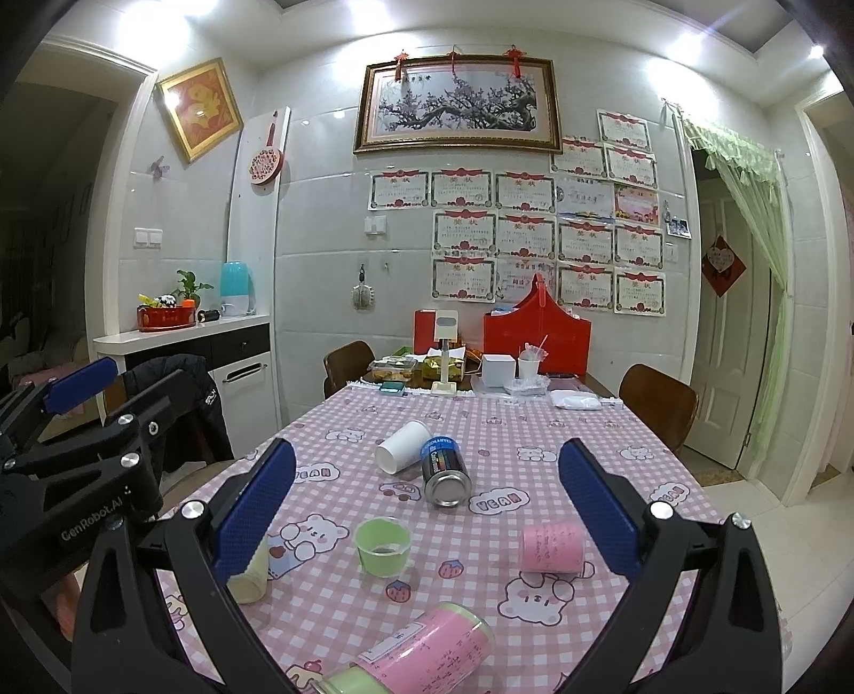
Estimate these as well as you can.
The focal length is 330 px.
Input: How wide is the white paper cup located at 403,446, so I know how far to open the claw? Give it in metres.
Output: 0.060 metres
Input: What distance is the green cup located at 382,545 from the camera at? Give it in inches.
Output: 13.2 inches
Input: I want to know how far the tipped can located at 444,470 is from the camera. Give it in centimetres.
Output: 41.5 centimetres
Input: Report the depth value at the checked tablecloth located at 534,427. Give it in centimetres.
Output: 70.2 centimetres
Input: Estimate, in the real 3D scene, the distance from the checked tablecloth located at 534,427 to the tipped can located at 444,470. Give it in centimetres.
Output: 36.2 centimetres
